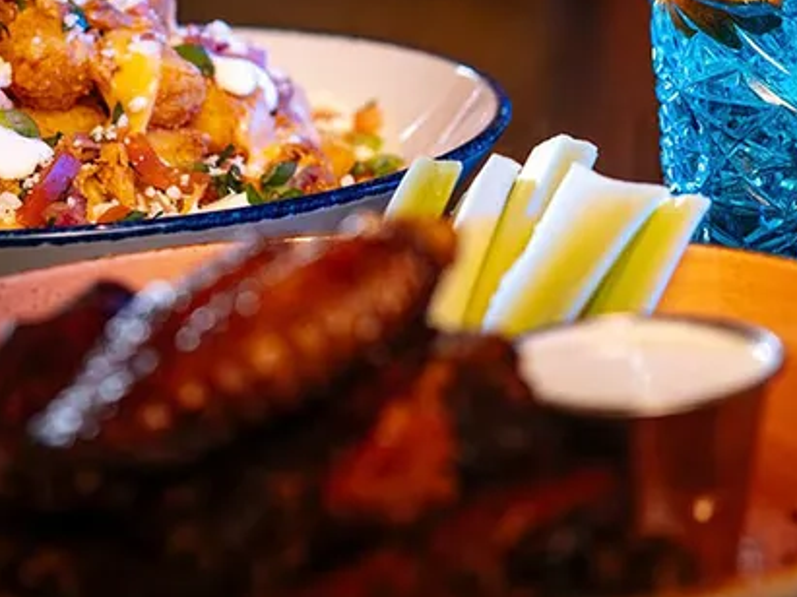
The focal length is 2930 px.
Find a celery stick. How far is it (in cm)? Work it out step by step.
Pixel: (571, 251)
Edges: (499, 332), (631, 183)
Span in pixels = √((631 − 499)² + (332 − 183)²) = 199 px
Physical span ≈ 4.3 cm
Depth = focal length × physical span ÷ span in pixels = 2930 × 4.3 ÷ 199 = 63.3 cm
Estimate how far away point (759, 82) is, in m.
0.719
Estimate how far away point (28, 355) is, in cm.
55.4
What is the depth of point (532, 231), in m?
0.643
